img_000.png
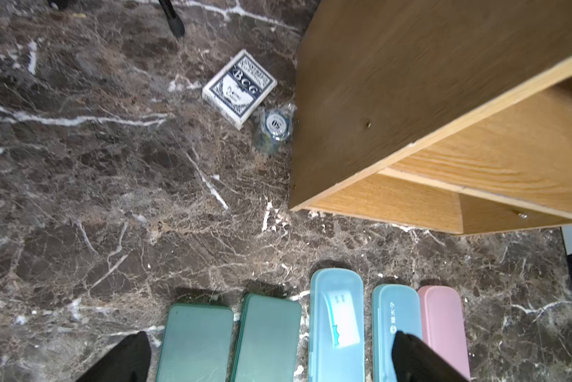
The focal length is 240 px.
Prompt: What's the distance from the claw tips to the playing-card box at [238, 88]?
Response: Around 320 mm to the playing-card box at [238, 88].

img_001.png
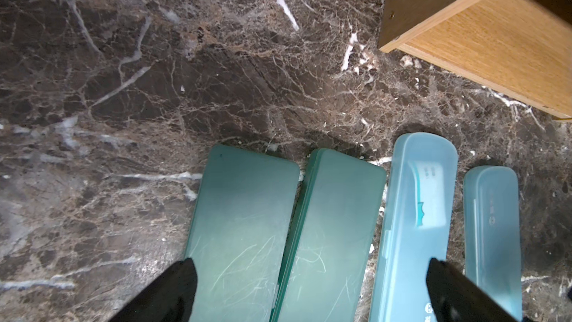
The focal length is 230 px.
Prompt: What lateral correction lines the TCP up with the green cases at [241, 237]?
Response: 54 mm to the left to line up with the green cases at [241, 237].

